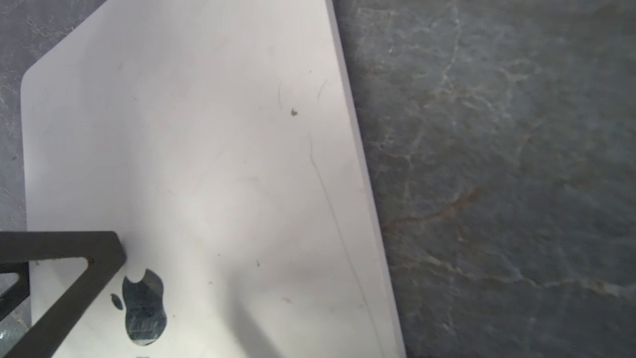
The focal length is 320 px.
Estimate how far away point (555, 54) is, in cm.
8.5
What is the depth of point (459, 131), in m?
0.095
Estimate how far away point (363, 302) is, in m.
0.103
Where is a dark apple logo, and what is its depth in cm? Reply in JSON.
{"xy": [145, 306], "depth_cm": 14.7}
